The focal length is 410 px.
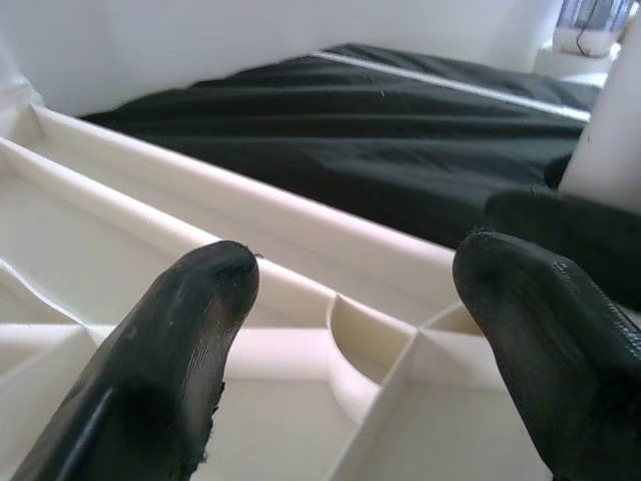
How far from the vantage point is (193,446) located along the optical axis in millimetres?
66

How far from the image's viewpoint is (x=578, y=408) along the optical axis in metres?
0.061

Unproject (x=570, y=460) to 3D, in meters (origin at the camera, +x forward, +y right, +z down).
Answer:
(0.064, 0.038, 0.035)

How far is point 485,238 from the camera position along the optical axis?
9.2cm

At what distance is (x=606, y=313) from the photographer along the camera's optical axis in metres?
0.062

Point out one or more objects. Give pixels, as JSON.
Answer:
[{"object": "ribbed underside", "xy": [300, 301]}]

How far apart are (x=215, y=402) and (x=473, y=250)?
0.207ft

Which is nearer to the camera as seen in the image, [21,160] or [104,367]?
[104,367]

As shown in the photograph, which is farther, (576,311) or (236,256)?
(236,256)

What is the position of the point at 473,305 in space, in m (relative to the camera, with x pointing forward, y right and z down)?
(0.094, 0.034, 0.015)

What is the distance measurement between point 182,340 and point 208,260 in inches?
0.92

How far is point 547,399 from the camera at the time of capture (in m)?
0.067

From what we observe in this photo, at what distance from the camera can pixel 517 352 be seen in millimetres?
75

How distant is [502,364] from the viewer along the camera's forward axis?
8.3 centimetres

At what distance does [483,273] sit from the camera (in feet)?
0.287

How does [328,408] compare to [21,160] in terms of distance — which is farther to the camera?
[21,160]
